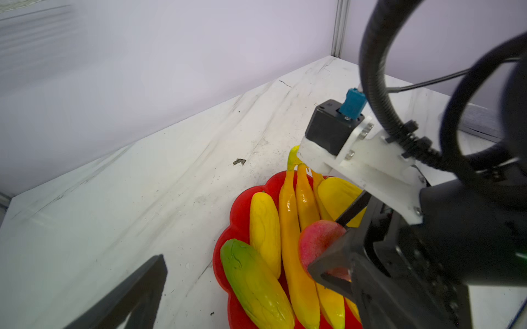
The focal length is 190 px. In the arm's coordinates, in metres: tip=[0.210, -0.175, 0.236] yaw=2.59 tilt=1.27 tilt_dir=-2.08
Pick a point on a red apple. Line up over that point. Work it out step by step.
Red apple: at (322, 232)
Where the gripper would land: (275, 321)
Offset right in the picture ≈ 0.057 m
Offset up in the picture ≈ 0.058 m
Picture right, in the arm's axes = (cos(yaw), sin(yaw)) = (cos(2.59), sin(2.59)) = (-0.852, 0.524)
Picture up, in the arm's axes = (-sin(yaw), cos(yaw)) = (-0.524, -0.852)
Move = offset right * picture right + offset up * picture up = 0.057 * (-0.852, 0.524) + 0.058 * (-0.524, -0.852) = (-0.079, -0.020) m
Target = tip + move = (0.210, -0.175) + (-0.079, -0.020) = (0.131, -0.195) m
Length of the move = sqrt((-0.079)^2 + (-0.020)^2) = 0.081 m
Lined up already (within 0.02 m)? 0.081 >= 0.02, so no
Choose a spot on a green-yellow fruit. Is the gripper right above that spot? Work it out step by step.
Green-yellow fruit: at (258, 291)
Where the gripper would land: (275, 321)
Offset right in the picture ≈ -0.016 m
Offset up in the picture ≈ 0.024 m
Picture right, in the arm's axes = (cos(yaw), sin(yaw)) = (cos(2.59), sin(2.59)) = (-0.852, 0.524)
Picture up, in the arm's axes = (-sin(yaw), cos(yaw)) = (-0.524, -0.852)
Move = offset right * picture right + offset up * picture up = -0.016 * (-0.852, 0.524) + 0.024 * (-0.524, -0.852) = (0.001, -0.029) m
Target = tip + move = (0.210, -0.175) + (0.001, -0.029) = (0.211, -0.204) m
Length of the move = sqrt(0.001^2 + (-0.029)^2) = 0.029 m
Lined up (within 0.02 m)? 0.029 >= 0.02, so no
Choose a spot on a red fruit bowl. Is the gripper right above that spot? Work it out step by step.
Red fruit bowl: at (237, 231)
Where the gripper would land: (275, 321)
Offset right in the picture ≈ -0.054 m
Offset up in the picture ≈ 0.109 m
Picture right, in the arm's axes = (cos(yaw), sin(yaw)) = (cos(2.59), sin(2.59)) = (-0.852, 0.524)
Picture up, in the arm's axes = (-sin(yaw), cos(yaw)) = (-0.524, -0.852)
Move = offset right * picture right + offset up * picture up = -0.054 * (-0.852, 0.524) + 0.109 * (-0.524, -0.852) = (-0.011, -0.121) m
Target = tip + move = (0.210, -0.175) + (-0.011, -0.121) = (0.199, -0.296) m
Length of the move = sqrt((-0.011)^2 + (-0.121)^2) = 0.121 m
Lined up (within 0.02 m)? 0.121 >= 0.02, so no
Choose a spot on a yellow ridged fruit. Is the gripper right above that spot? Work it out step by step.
Yellow ridged fruit: at (264, 221)
Where the gripper would land: (275, 321)
Offset right in the picture ≈ -0.008 m
Offset up in the picture ≈ 0.112 m
Picture right, in the arm's axes = (cos(yaw), sin(yaw)) = (cos(2.59), sin(2.59)) = (-0.852, 0.524)
Picture up, in the arm's axes = (-sin(yaw), cos(yaw)) = (-0.524, -0.852)
Move = offset right * picture right + offset up * picture up = -0.008 * (-0.852, 0.524) + 0.112 * (-0.524, -0.852) = (-0.052, -0.100) m
Target = tip + move = (0.210, -0.175) + (-0.052, -0.100) = (0.158, -0.275) m
Length of the move = sqrt((-0.052)^2 + (-0.100)^2) = 0.113 m
Lined up (within 0.02 m)? 0.113 >= 0.02, so no
